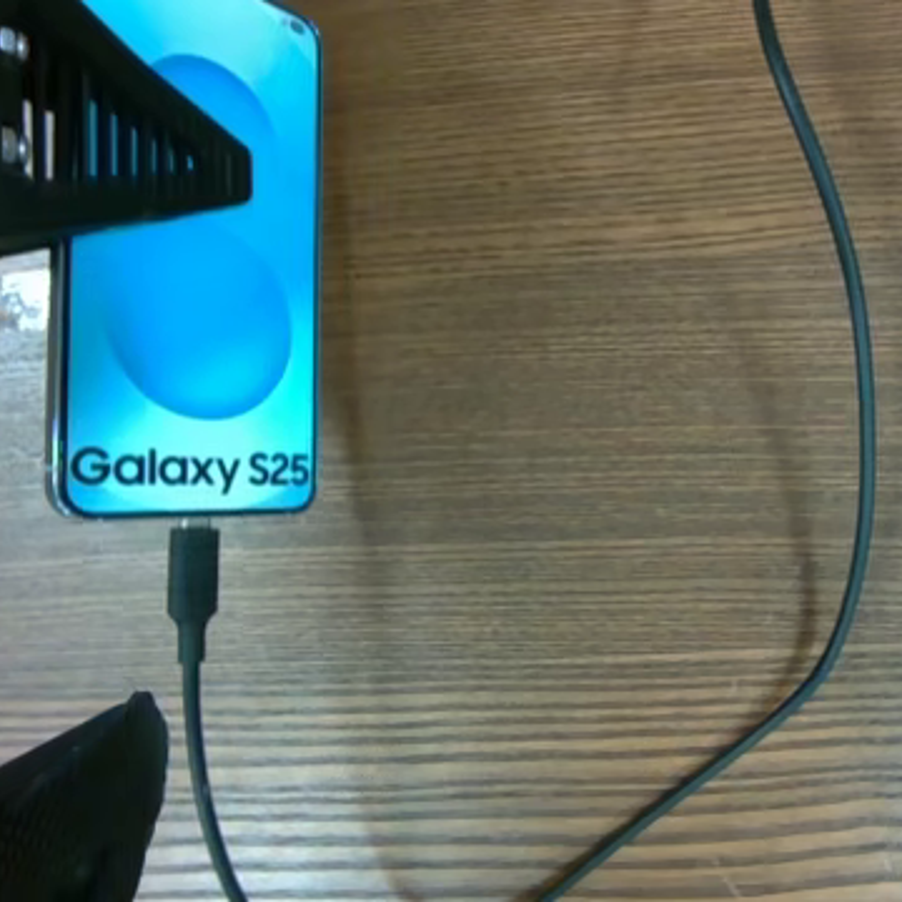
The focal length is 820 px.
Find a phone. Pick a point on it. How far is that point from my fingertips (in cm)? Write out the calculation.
Where the fingertips would meet: at (553, 747), depth ≈ 9.5 cm
Phone: at (181, 384), depth ≈ 20.1 cm
Forward = object depth − fingertip depth = 20.1 − 9.5 = 10.6 cm
Right of the fingertips ≈ -9.2 cm
Down from the fingertips ≈ -5.1 cm
Distance = √(forward² + right² + down²) = √(10.6² + (-9.2)² + (-5.1)²) = 14.9 cm
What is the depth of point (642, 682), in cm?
24.6
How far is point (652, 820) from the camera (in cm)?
24.6
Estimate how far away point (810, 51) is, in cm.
23.8
